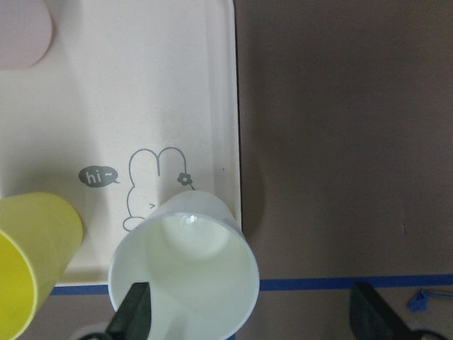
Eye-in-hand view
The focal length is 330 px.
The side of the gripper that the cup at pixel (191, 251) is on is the left.
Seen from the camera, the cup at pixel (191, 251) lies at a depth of 25.3 cm.
